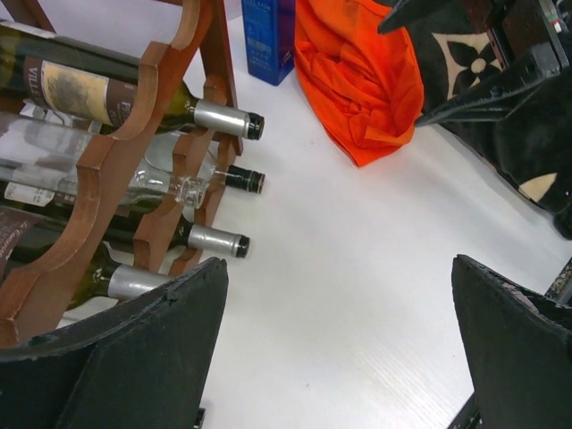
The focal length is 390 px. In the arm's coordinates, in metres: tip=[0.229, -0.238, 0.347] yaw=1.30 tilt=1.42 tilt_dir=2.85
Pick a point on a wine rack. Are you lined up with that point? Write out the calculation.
Wine rack: pixel (28, 306)
Going straight down, the gripper lands at: (305, 381)
Offset right in the image ≈ -0.157 m
Offset up in the image ≈ 0.004 m
Image right, in the arm's axes = (cos(yaw), sin(yaw)) = (cos(1.30), sin(1.30)) = (0.267, 0.964)
Image up, in the arm's axes = (-sin(yaw), cos(yaw)) = (-0.964, 0.267)
Move = offset right × image right + offset up × image up = -0.157 × (0.267, 0.964) + 0.004 × (-0.964, 0.267) = (-0.046, -0.150) m
Goal = tip + move = (0.229, -0.238) + (-0.046, -0.150) = (0.183, -0.388) m
Length of the move = √((-0.046)² + (-0.150)²) = 0.157 m
Lined up (within 0.02 m)? 0.157 ≥ 0.02, so no
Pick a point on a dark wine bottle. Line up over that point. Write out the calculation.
Dark wine bottle: pixel (198, 237)
Going straight down, the gripper lands at: (305, 381)
Offset right in the image ≈ -0.132 m
Offset up in the image ≈ 0.149 m
Image right, in the arm's axes = (cos(yaw), sin(yaw)) = (cos(1.30), sin(1.30)) = (0.267, 0.964)
Image up, in the arm's axes = (-sin(yaw), cos(yaw)) = (-0.964, 0.267)
Move = offset right × image right + offset up × image up = -0.132 × (0.267, 0.964) + 0.149 × (-0.964, 0.267) = (-0.179, -0.087) m
Goal = tip + move = (0.229, -0.238) + (-0.179, -0.087) = (0.050, -0.325) m
Length of the move = √((-0.179)² + (-0.087)²) = 0.199 m
Lined up to begin with (within 0.02 m)? 0.199 ≥ 0.02, so no
